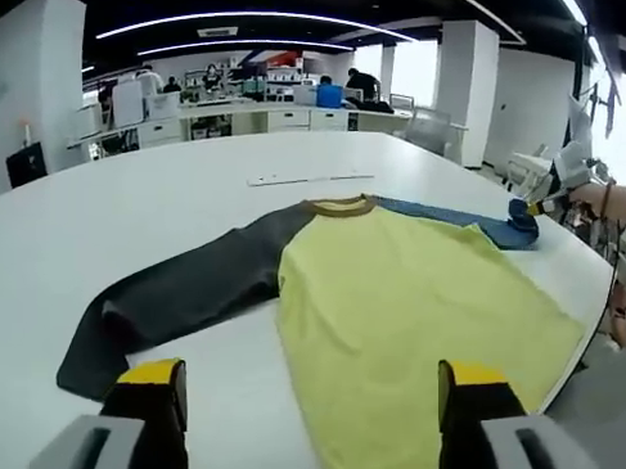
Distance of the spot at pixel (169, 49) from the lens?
The depth of the spot at pixel (169, 49) is 498.0 centimeters.
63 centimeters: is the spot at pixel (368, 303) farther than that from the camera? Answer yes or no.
No
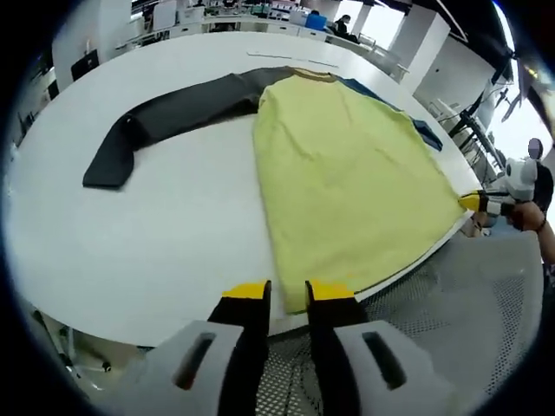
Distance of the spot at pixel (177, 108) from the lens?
The depth of the spot at pixel (177, 108) is 19.9 centimeters.
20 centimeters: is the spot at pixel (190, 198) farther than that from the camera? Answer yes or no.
No
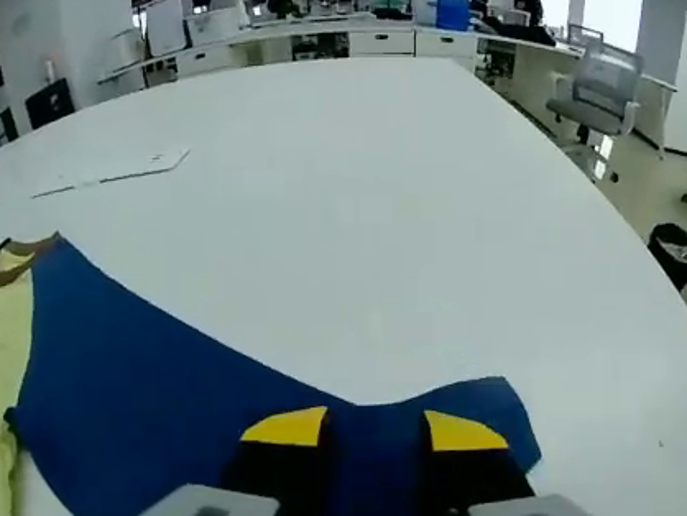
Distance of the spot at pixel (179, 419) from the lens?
The depth of the spot at pixel (179, 419) is 14.5 centimeters.
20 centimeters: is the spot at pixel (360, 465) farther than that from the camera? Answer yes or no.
No
